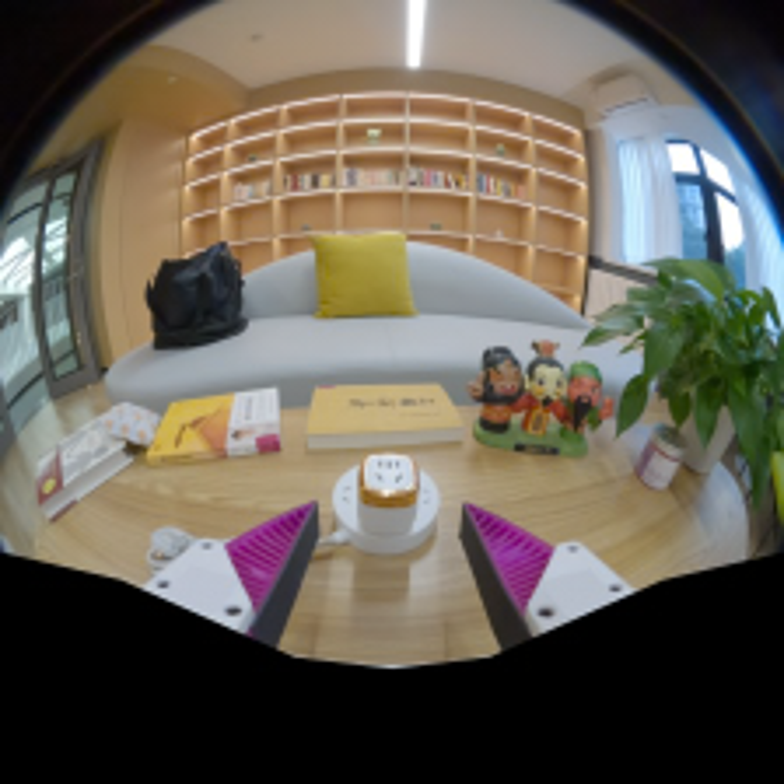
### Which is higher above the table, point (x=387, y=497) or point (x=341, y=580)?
point (x=387, y=497)

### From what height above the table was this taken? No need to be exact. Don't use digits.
two hundred thirty-nine millimetres

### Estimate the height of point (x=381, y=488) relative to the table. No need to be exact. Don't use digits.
eighty-six millimetres

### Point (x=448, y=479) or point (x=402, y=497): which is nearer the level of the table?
point (x=448, y=479)

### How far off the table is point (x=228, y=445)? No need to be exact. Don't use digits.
seventeen millimetres

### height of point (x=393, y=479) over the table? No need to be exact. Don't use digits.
eighty-six millimetres

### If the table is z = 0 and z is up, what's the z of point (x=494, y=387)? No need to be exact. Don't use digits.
eighty millimetres

